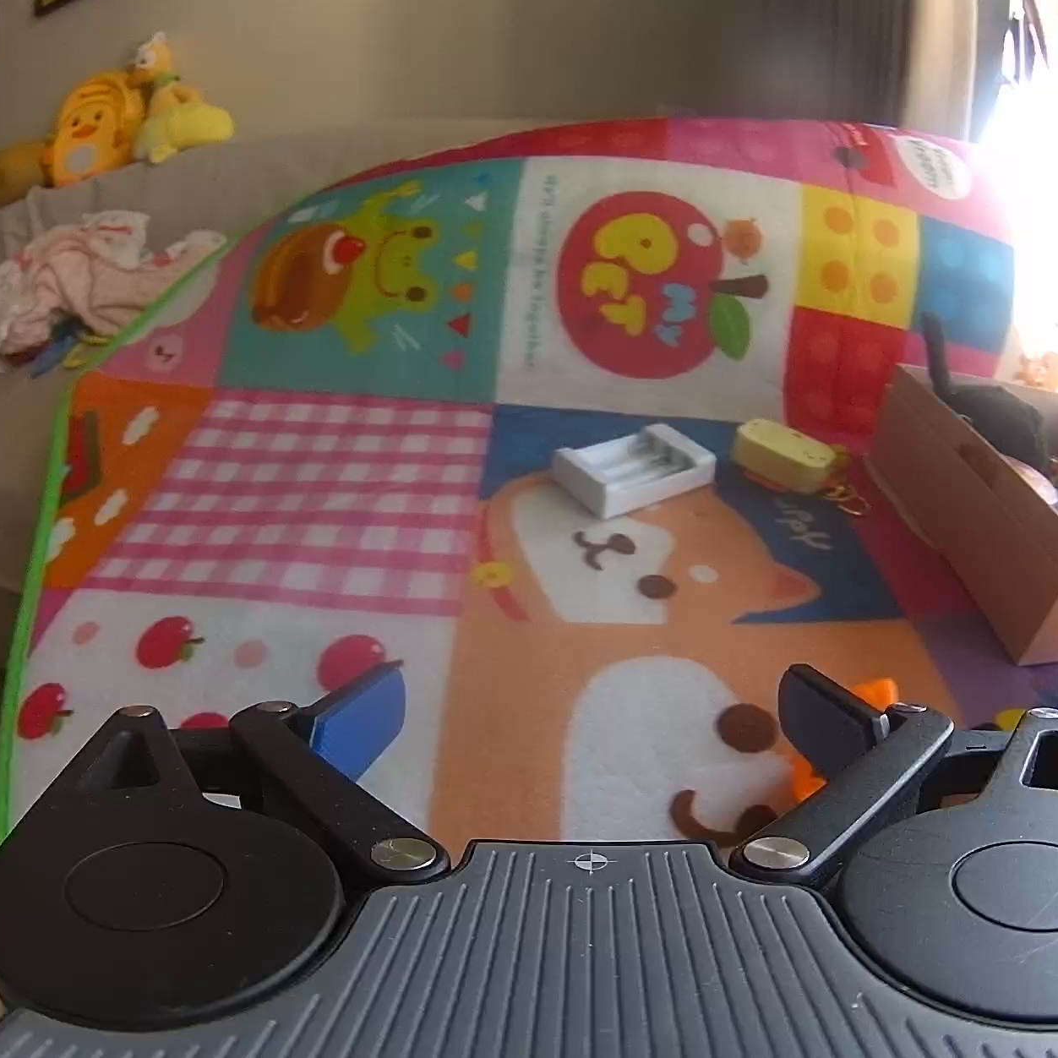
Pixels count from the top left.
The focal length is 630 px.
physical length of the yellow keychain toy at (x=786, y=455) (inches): 2
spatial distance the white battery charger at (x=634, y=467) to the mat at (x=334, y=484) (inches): 6
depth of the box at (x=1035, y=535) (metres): 0.23
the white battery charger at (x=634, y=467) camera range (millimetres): 338
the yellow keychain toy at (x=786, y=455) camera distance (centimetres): 32
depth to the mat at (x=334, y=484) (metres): 0.32
